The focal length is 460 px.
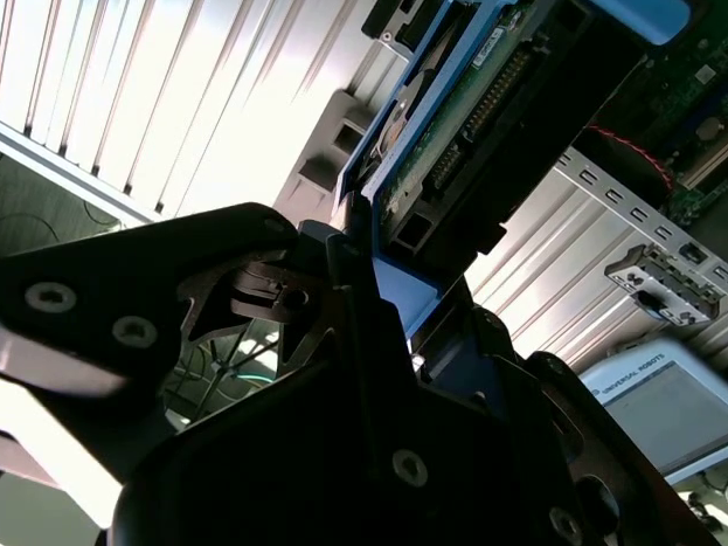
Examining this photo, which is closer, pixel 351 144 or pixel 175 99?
pixel 351 144

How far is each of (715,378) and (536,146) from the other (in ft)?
1.868

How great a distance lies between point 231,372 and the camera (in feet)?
4.353

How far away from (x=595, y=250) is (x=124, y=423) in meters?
0.524

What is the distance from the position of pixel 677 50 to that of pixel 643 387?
0.369 meters

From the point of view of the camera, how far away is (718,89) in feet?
1.289

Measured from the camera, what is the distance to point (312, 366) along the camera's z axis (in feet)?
0.285

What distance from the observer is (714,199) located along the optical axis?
1.440 feet

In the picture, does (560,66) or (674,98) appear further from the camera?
(674,98)

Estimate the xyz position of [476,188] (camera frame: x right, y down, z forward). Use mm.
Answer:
(29, -22, 120)

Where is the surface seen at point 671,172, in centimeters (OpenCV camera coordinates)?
(28.7, -9.4, 42.9)

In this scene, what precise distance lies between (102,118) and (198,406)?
1591 millimetres

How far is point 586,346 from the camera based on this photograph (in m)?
0.570

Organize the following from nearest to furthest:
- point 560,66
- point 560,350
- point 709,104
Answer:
point 560,66 → point 709,104 → point 560,350

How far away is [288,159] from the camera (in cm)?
48.9

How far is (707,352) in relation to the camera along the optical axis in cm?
54.7

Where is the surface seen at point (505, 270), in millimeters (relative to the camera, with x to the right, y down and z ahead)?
(161, -3, 527)

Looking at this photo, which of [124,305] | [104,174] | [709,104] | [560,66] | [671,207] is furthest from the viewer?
[104,174]

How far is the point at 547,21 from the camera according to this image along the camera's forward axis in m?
0.104

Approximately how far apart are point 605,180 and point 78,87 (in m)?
0.502

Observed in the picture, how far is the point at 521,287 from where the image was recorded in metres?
0.535

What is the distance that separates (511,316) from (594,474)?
1.543 feet
